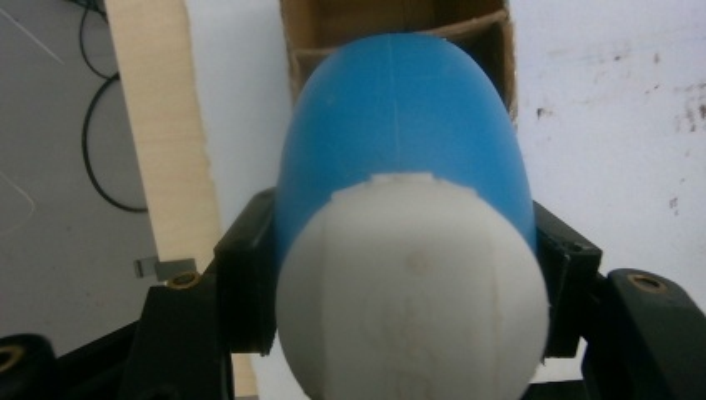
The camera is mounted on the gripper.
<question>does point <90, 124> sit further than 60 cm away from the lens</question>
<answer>yes</answer>
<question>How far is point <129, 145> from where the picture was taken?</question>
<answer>around 102.1 cm</answer>
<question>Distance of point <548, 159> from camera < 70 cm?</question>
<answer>yes</answer>
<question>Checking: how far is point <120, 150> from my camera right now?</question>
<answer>around 102.8 cm</answer>
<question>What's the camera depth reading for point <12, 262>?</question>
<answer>around 111.6 cm</answer>
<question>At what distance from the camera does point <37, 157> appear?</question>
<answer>around 105.3 cm</answer>
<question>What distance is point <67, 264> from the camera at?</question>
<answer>around 110.0 cm</answer>
